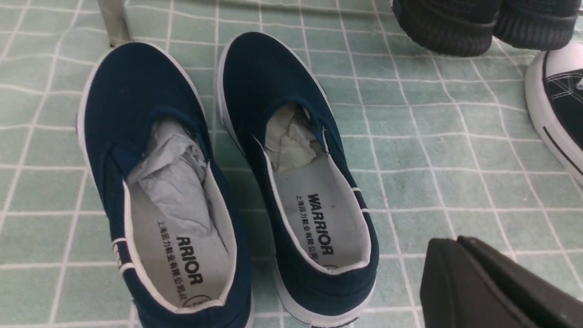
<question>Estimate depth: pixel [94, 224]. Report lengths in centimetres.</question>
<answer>Around 30.0 centimetres.</answer>
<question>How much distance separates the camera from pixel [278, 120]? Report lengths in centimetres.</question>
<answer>Around 31.4 centimetres.</answer>
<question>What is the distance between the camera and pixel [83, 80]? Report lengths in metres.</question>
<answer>Around 0.377 metres.</answer>
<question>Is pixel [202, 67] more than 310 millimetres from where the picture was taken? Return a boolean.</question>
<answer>True</answer>
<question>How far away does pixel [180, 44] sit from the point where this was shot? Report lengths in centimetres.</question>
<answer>Around 42.4 centimetres.</answer>
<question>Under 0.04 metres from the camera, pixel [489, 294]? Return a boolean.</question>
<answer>False</answer>
